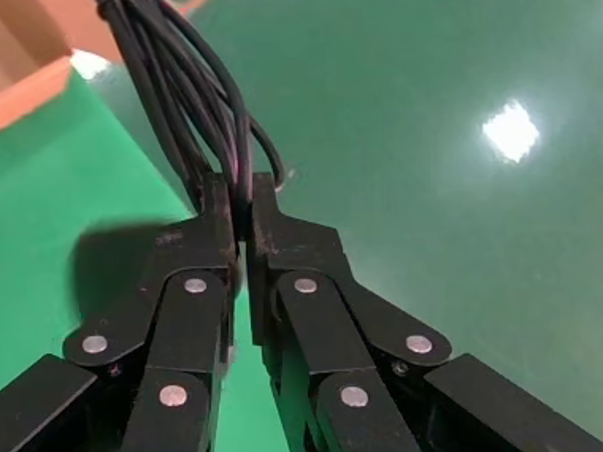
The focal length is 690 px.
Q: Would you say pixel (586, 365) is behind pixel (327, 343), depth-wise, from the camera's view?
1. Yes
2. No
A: 1.
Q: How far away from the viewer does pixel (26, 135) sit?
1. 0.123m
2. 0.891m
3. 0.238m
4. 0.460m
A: 4.
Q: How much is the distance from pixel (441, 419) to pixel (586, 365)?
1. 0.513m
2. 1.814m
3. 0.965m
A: 3.
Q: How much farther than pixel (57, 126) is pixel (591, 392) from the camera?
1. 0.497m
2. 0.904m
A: 1.
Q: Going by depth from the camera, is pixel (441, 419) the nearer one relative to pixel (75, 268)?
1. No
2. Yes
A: 2.
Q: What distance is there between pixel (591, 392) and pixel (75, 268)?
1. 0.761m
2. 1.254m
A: 1.
